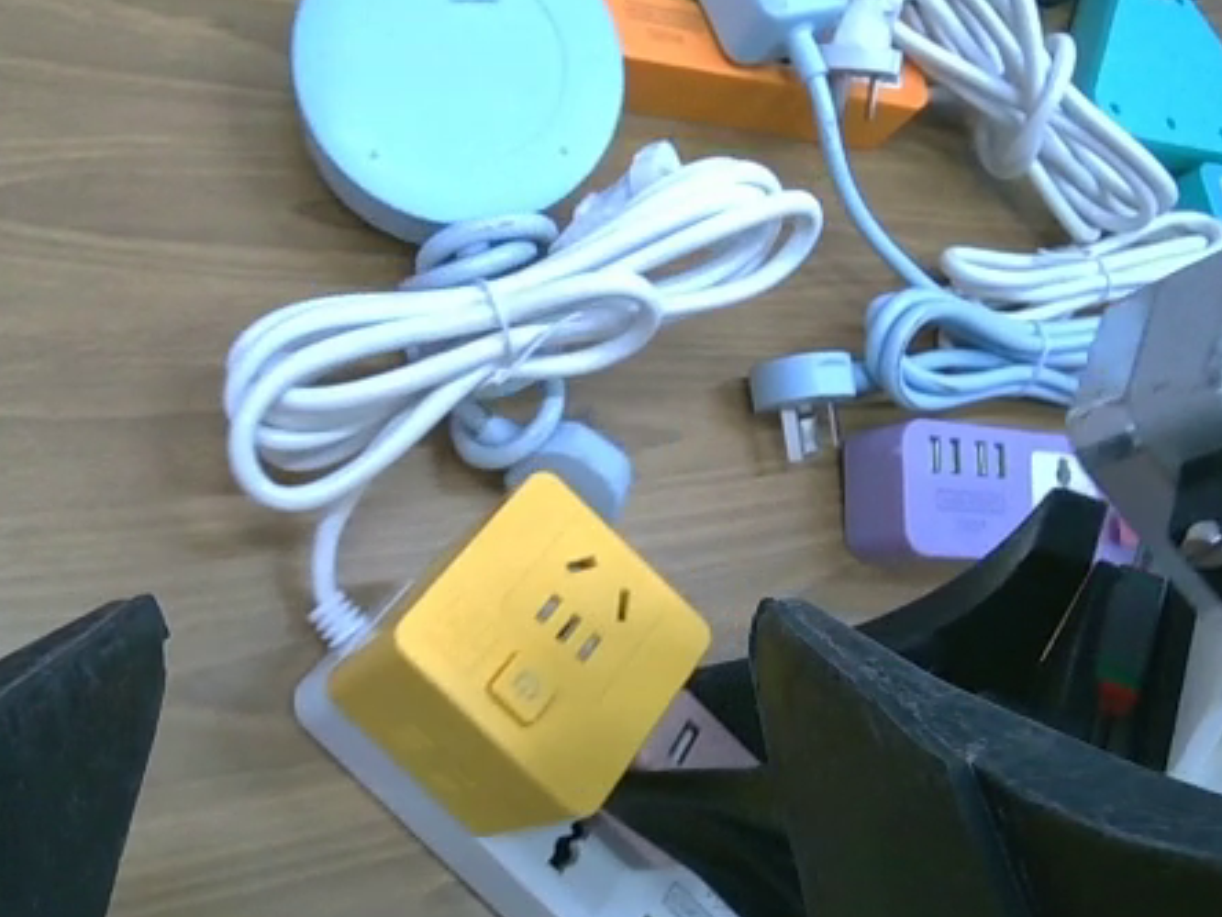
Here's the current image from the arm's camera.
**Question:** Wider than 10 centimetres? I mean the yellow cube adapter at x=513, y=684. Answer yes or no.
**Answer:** No

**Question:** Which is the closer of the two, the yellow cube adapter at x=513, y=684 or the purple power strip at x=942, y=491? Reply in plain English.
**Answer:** The nearer to the camera, of the yellow cube adapter at x=513, y=684 and the purple power strip at x=942, y=491, is the yellow cube adapter.

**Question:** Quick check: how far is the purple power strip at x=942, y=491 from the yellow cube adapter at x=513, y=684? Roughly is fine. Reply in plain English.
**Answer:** The distance of the purple power strip at x=942, y=491 from the yellow cube adapter at x=513, y=684 is about 22 centimetres.

